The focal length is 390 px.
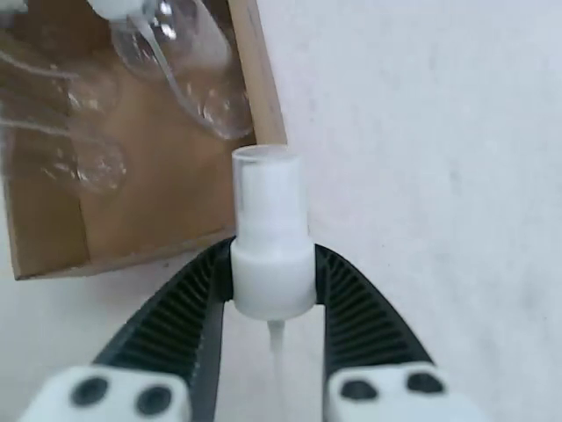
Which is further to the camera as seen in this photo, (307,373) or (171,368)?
(307,373)

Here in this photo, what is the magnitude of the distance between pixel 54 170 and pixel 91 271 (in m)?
0.081

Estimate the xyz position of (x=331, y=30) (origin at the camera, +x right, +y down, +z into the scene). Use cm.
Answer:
(2.7, -11.3, 24.9)

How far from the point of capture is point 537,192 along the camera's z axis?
0.208 metres

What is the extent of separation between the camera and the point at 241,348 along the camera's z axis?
234 mm

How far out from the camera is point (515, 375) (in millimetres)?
198

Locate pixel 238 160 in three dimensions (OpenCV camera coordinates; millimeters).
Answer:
(-15, -15, 120)

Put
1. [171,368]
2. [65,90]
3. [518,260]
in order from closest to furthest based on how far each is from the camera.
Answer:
[171,368] → [518,260] → [65,90]

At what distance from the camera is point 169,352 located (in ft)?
0.286

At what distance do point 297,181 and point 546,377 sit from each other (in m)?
0.171

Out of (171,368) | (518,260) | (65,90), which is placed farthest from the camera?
(65,90)

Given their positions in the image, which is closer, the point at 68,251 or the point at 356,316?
the point at 356,316

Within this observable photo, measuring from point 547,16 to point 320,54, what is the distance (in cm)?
12.7

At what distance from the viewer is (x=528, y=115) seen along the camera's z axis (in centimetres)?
21.4

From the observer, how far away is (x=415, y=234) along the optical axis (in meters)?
0.220

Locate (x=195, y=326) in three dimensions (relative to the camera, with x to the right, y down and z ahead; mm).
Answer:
(-22, 28, 95)

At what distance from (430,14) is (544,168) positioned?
4.29 inches

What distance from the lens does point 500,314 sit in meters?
0.204

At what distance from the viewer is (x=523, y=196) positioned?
8.26 inches

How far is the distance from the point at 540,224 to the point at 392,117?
9.7 cm

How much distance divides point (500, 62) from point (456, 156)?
5.7cm

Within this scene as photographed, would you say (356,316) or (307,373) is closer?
(356,316)

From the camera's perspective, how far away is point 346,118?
9.41 inches
